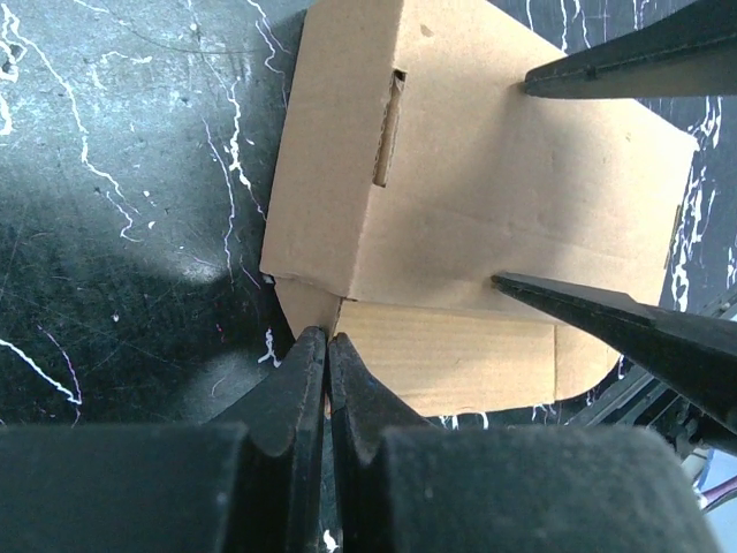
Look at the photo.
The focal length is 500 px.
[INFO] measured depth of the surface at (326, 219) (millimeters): 141
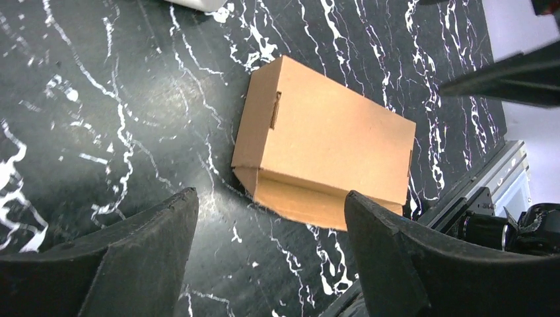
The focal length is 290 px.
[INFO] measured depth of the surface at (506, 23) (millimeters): 529
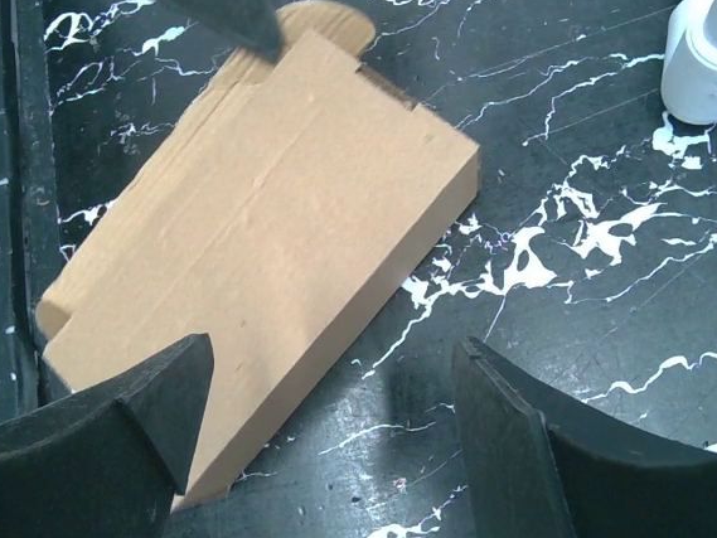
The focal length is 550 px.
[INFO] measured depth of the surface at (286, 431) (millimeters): 252
